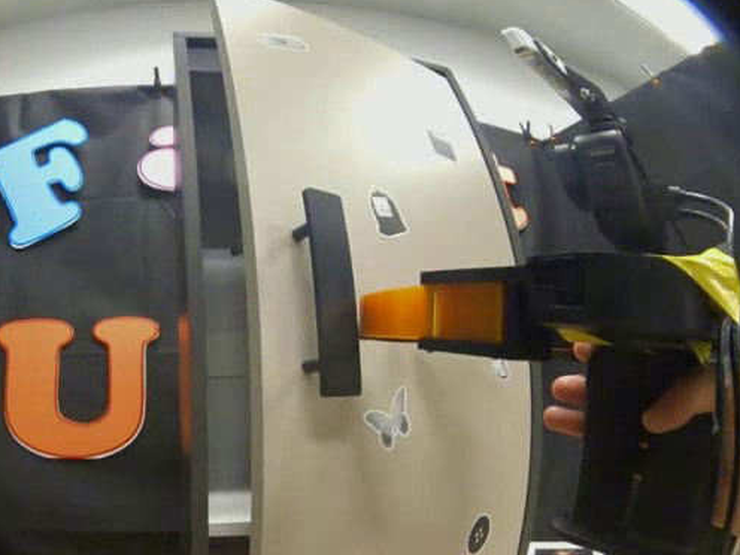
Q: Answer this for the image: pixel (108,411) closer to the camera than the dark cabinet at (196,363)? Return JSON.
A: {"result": false}
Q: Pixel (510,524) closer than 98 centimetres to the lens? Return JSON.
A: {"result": true}
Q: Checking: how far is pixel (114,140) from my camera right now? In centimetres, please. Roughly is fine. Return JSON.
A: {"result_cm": 91}
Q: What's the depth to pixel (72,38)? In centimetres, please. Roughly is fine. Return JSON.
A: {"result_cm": 132}
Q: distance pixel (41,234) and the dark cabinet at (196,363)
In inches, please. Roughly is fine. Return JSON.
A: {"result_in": 25}
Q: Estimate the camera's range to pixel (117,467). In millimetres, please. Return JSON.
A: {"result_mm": 622}
